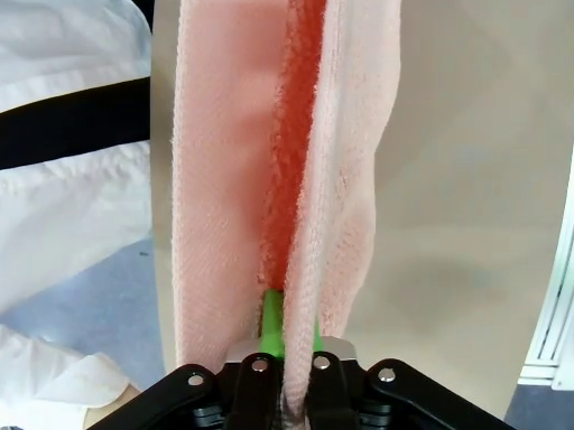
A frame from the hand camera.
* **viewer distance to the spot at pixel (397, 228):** 0.52 m
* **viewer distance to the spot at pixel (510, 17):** 0.41 m
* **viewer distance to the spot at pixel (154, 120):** 0.58 m
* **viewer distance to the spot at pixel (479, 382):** 0.53 m
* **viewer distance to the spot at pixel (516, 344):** 0.50 m
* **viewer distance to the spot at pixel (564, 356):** 0.61 m
